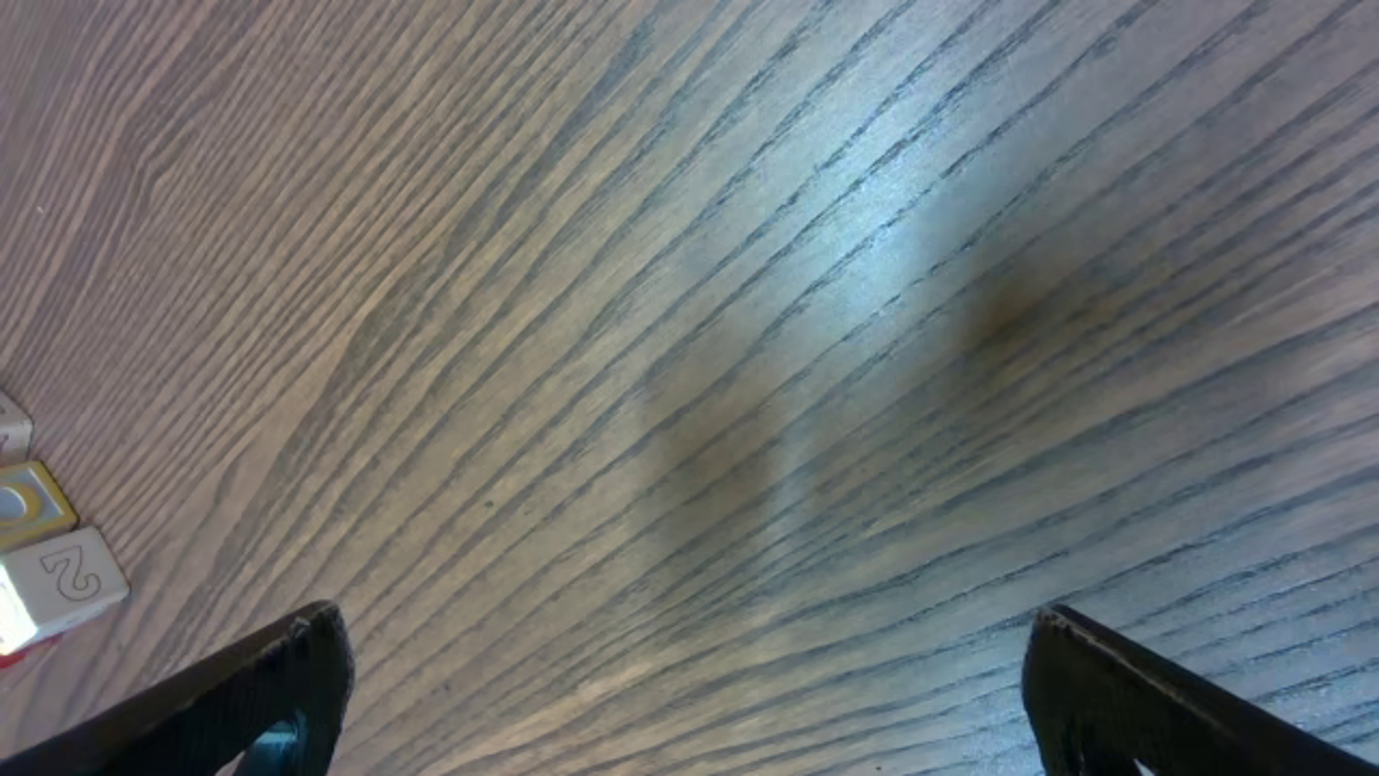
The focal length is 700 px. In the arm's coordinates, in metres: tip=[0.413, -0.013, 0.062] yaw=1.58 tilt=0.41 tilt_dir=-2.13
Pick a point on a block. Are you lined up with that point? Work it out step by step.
Block: at (65, 583)
Going straight down, the gripper lands at: (789, 480)
Offset right in the picture: about -0.259 m
Offset up in the picture: about -0.071 m
Picture right, in the arm's axes = (cos(yaw), sin(yaw)) = (cos(1.58), sin(1.58)) = (-0.009, 1.000)
Picture up, in the arm's axes = (-sin(yaw), cos(yaw)) = (-1.000, -0.009)
Move = offset right * picture right + offset up * picture up = -0.259 * (-0.009, 1.000) + (-0.071) * (-1.000, -0.009) = (0.073, -0.258) m
New position = tip + move = (0.413, -0.013) + (0.073, -0.258) = (0.486, -0.271) m
Length of the move = sqrt(0.073^2 + (-0.258)^2) = 0.268 m
Lined up (within 0.02 m)? 0.268 >= 0.02, so no
